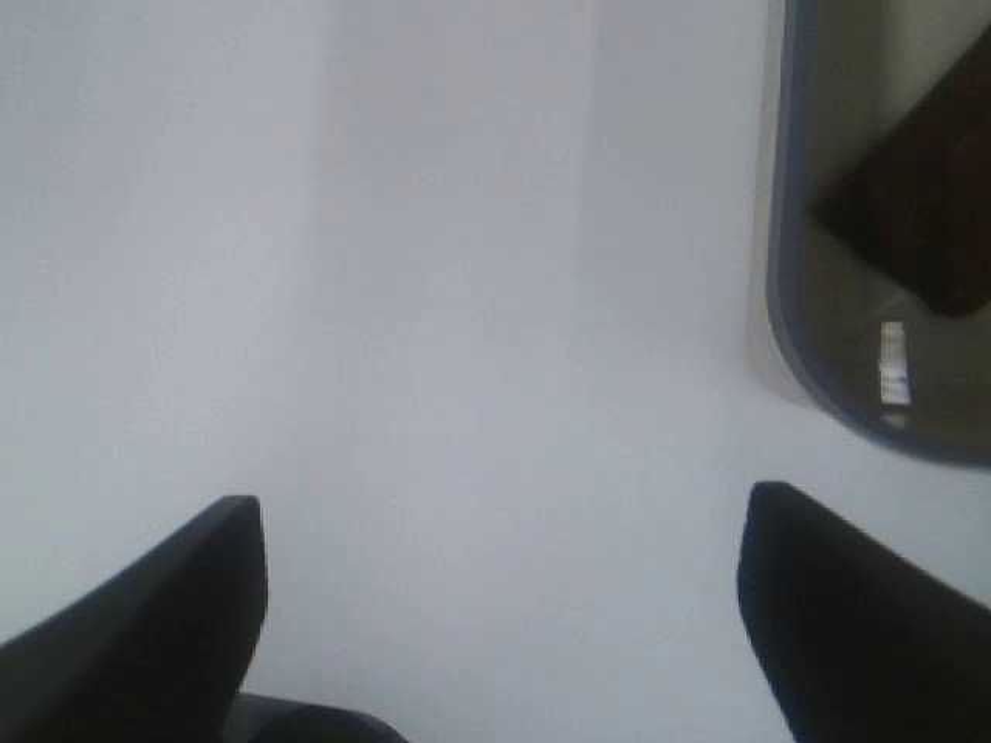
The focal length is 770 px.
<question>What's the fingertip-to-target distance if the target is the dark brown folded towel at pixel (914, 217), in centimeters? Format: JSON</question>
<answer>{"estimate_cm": 33.9}</answer>
